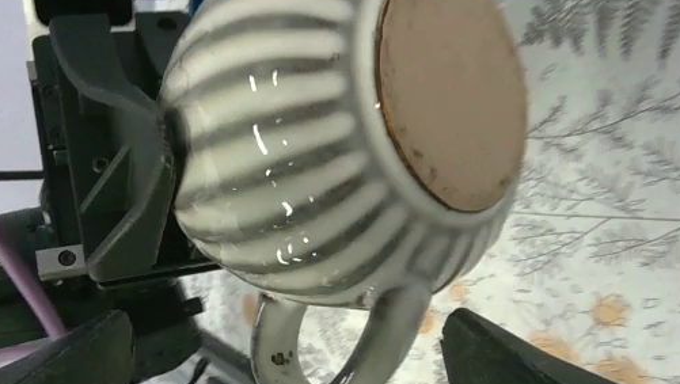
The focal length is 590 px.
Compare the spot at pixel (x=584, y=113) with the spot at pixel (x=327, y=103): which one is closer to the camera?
the spot at pixel (x=327, y=103)
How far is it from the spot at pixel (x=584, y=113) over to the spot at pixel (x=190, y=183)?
10in
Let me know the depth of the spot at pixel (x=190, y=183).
6in
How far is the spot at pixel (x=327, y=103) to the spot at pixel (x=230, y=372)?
24in
